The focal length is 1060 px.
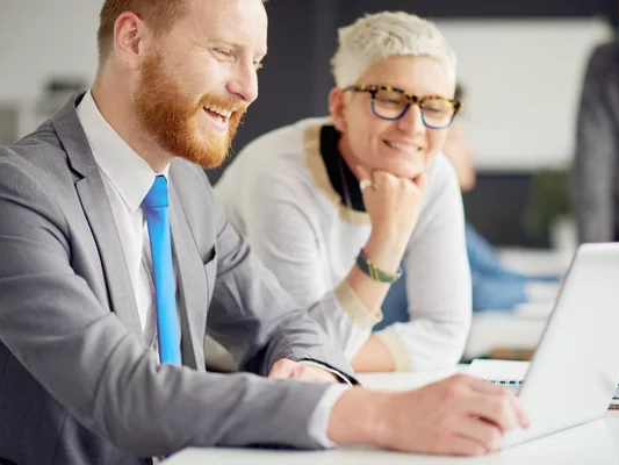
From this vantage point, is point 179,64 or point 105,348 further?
point 179,64

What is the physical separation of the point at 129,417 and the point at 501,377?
2.17 feet

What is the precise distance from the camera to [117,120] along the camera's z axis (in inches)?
65.8

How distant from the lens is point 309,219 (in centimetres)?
227

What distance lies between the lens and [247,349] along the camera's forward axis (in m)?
1.91

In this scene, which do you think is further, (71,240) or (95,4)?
(95,4)

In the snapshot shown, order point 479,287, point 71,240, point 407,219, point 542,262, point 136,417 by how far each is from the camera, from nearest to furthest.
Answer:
1. point 136,417
2. point 71,240
3. point 407,219
4. point 479,287
5. point 542,262

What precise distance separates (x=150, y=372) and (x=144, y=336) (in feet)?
1.29

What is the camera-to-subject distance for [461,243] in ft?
7.80

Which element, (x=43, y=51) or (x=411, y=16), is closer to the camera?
(x=411, y=16)

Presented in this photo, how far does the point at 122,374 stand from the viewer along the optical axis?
4.18 feet

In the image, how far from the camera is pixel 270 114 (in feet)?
24.5

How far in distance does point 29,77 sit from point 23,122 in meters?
0.33

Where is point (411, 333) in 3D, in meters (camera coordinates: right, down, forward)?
(0.21, 0.21, 2.18)

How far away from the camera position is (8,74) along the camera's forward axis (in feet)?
24.3

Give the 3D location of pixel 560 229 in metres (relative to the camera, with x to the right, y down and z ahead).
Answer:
(1.75, -0.02, 7.42)

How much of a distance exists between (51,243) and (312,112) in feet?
20.5

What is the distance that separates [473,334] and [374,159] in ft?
3.72

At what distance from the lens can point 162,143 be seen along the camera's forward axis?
5.46 feet

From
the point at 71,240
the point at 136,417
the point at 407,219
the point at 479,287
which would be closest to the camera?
the point at 136,417

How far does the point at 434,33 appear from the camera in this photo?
2.23 metres

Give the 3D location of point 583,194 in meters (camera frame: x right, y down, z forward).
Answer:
(0.99, -0.14, 3.85)

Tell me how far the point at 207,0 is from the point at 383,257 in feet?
2.22
